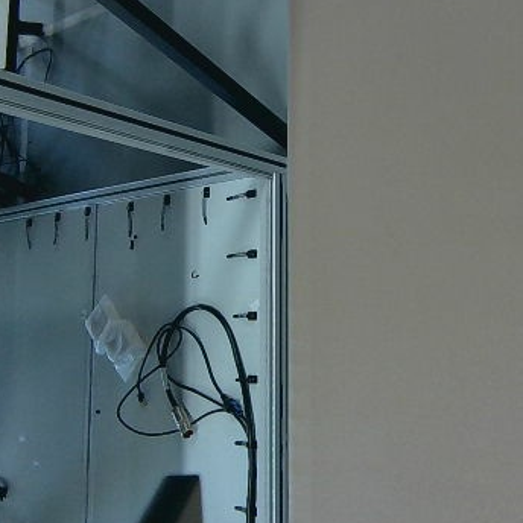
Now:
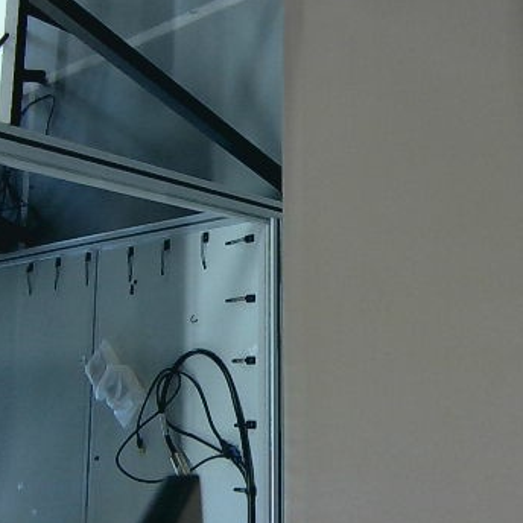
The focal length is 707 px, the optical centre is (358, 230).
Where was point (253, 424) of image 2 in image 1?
[254, 379]
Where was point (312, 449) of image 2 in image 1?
[315, 398]
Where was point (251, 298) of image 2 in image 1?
[253, 254]
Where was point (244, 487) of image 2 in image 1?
[245, 440]
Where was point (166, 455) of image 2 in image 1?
[167, 409]
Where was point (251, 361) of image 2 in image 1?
[253, 316]
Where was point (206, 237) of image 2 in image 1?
[207, 192]
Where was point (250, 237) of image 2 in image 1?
[251, 192]
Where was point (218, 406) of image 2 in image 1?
[219, 361]
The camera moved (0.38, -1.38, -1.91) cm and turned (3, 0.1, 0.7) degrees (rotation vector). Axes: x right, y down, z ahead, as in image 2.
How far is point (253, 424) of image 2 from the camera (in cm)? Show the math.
Match in image 1: (254, 379)
Lens distortion: small
Corrected for the turn = (254, 379) rotated by (-3, -0.1, -0.7) degrees = (253, 419)
Shift in y = 419 − 424 = -5 px, too small to triangulate
Estimated depth ≈ 134.0 cm
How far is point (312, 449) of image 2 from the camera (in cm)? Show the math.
Match in image 1: (315, 398)
Lens distortion: small
Corrected for the turn = (315, 398) rotated by (-3, -0.1, -0.7) degrees = (315, 438)
Shift in y = 438 − 449 = -11 px
Pixels from centre = 438 − 230 = 208 px
Depth = (focal length × move down − pixels from centre × move ahead) / shift = (707 × (-1.38) − 208 × (-1.91)) / (-11) = (-975.66 − (-397.28)) / (-11) = -578.38 / (-11) = 52.6 cm
